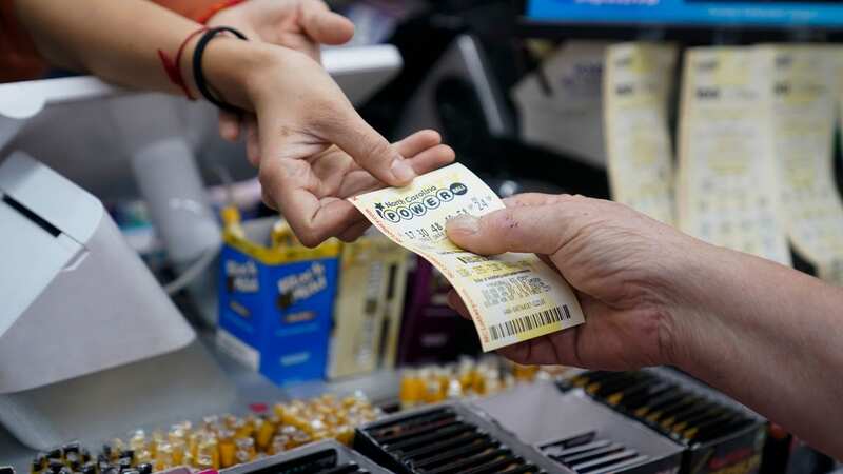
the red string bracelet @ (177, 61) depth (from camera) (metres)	1.035
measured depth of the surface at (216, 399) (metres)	1.055
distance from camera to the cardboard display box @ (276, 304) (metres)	1.080
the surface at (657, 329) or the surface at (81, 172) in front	surface at (657, 329)
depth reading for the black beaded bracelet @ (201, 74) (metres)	1.032
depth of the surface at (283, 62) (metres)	0.992
